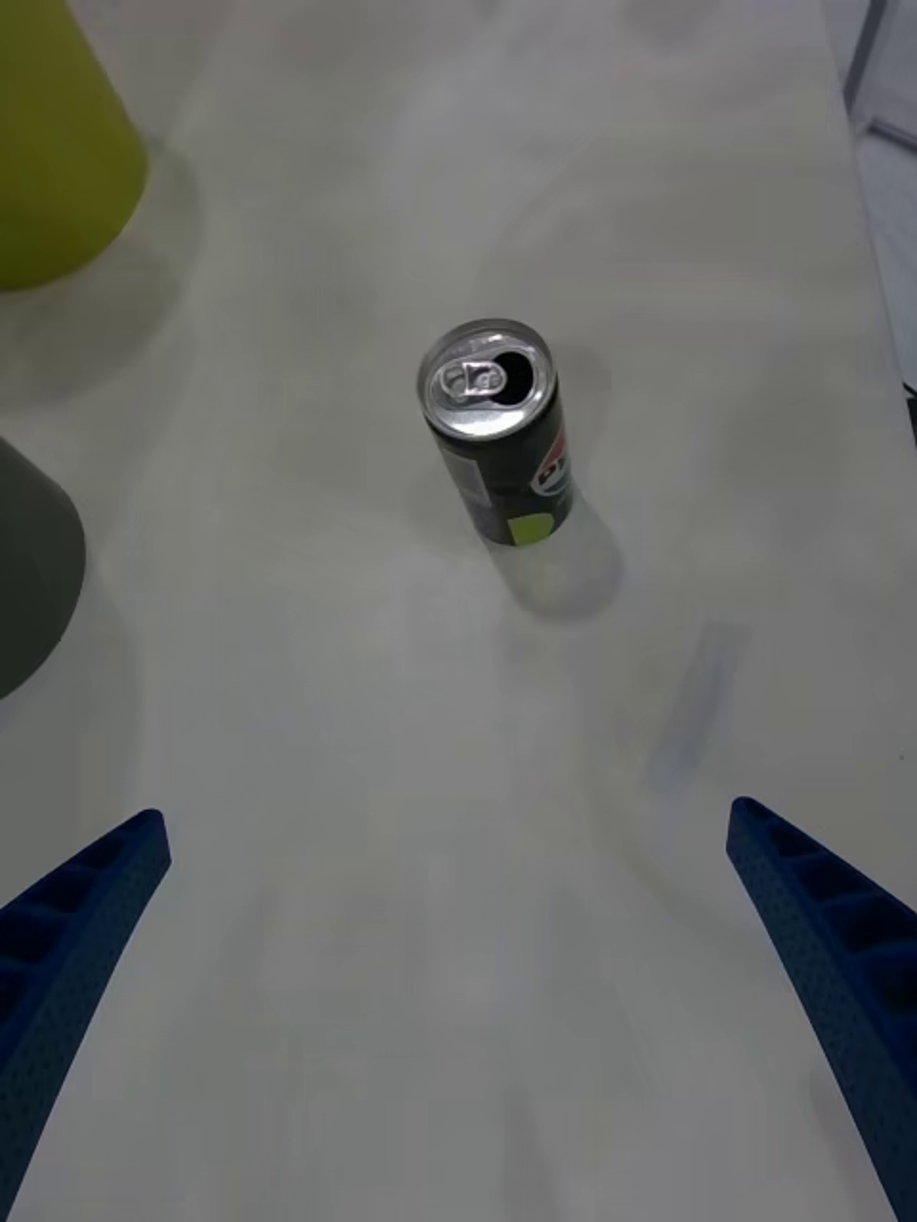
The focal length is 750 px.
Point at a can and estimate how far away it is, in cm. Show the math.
Position in the image: (495, 409)
Opposite edges: (441, 452), (562, 412)
Apparent span = sqrt((562 - 441)^2 + (452 - 412)^2) = 127 px
Physical span ≈ 4.8 cm
Depth = focal length * physical span / apparent span = 750 * 4.8 / 127 = 28.3 cm
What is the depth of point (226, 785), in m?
0.357
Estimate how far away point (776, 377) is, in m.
0.357
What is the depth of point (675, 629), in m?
0.331
